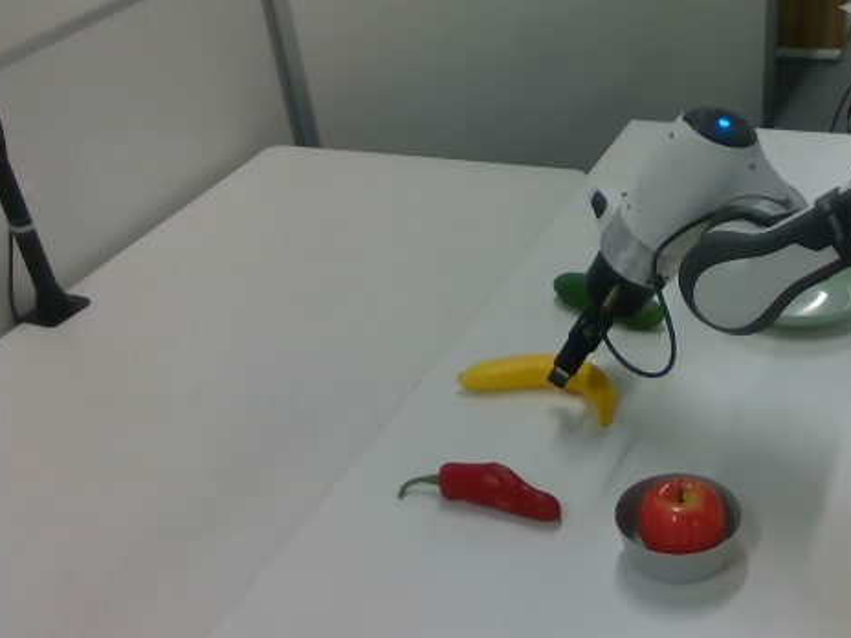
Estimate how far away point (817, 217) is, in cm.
94.5
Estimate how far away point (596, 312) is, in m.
1.173
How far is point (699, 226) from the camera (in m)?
1.080
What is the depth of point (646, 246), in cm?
109.3
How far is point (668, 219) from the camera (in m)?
1.067
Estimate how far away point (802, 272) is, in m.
0.971
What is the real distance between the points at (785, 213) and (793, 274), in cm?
9.5
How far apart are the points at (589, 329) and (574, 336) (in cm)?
1.8
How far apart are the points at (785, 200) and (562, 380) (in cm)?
31.7
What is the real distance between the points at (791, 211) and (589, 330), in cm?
24.3
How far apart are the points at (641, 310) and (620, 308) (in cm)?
2.6
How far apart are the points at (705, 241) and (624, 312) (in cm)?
17.4
